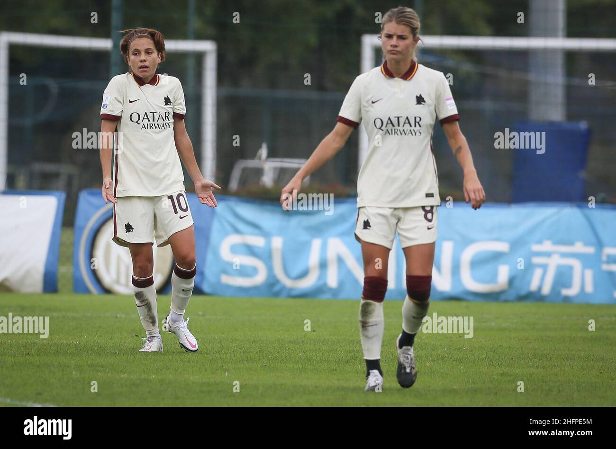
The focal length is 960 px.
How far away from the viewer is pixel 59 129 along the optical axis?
3119 cm

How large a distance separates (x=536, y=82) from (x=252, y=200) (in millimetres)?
10258

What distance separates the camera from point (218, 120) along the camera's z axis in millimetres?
29000

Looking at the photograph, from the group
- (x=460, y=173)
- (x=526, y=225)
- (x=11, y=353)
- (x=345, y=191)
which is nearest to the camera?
(x=11, y=353)

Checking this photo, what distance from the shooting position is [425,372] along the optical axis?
6.77 meters

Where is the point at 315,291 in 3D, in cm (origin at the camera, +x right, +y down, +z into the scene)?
(10, 87, 1237)

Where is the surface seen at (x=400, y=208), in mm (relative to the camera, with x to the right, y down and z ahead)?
(577, -101, 6012)

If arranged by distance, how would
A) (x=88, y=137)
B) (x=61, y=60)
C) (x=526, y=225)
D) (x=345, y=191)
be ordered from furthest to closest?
(x=61, y=60) > (x=88, y=137) > (x=345, y=191) > (x=526, y=225)

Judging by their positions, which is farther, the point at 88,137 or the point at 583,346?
the point at 88,137

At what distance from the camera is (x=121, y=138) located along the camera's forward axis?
23.7ft

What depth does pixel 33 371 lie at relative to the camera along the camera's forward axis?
6.50m

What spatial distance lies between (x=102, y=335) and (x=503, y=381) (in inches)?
146

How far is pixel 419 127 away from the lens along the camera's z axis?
6027 mm

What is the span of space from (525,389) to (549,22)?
16289 mm

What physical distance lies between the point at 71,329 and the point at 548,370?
4.36 m

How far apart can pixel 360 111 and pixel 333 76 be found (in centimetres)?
2288

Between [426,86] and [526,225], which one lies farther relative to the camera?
[526,225]

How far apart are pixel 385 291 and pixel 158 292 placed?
22.5ft

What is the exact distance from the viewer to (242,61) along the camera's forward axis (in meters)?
33.8

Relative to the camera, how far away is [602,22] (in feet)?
128

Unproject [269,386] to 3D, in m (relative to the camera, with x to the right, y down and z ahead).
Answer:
(-0.24, 1.03, 6.09)

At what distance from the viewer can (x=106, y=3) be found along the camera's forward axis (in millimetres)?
33094

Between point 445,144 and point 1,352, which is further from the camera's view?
point 445,144
